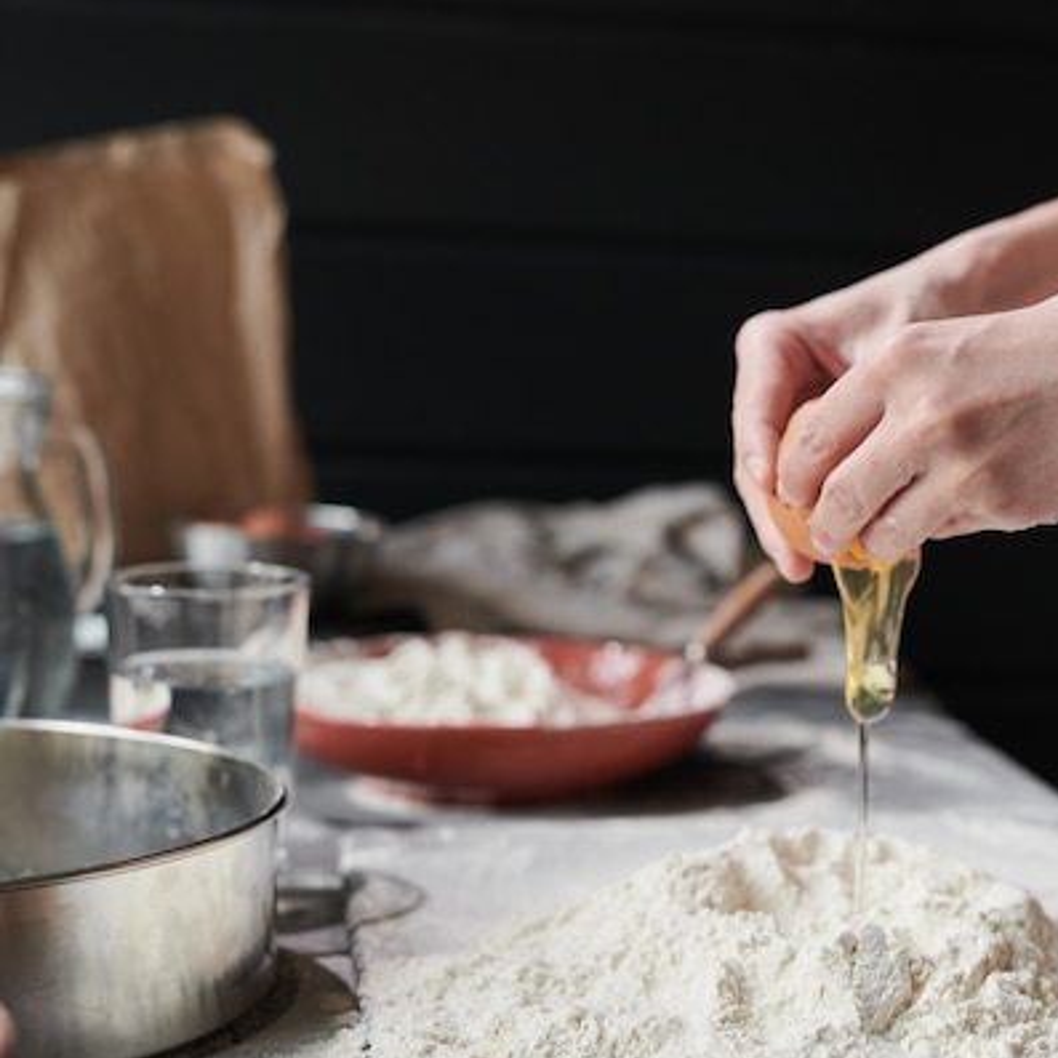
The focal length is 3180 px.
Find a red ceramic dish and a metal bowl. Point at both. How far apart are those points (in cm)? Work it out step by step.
Red ceramic dish: pixel (531, 744), depth: about 153.2 cm
Metal bowl: pixel (291, 544), depth: about 197.4 cm
Offset across the image: about 21.3 cm
Depth offset = 197.4 - 153.2 = 44.2 cm
Straight-line distance = sqrt(offset across the image^2 + depth offset^2) = sqrt(21.3^2 + 44.2^2) = 49.1 cm
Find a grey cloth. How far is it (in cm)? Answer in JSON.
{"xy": [568, 563], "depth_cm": 211.2}
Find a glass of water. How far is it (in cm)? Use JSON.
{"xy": [211, 654], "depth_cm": 142.7}
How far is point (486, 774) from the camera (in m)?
1.541
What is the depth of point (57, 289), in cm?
213.4
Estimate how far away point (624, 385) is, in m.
2.560
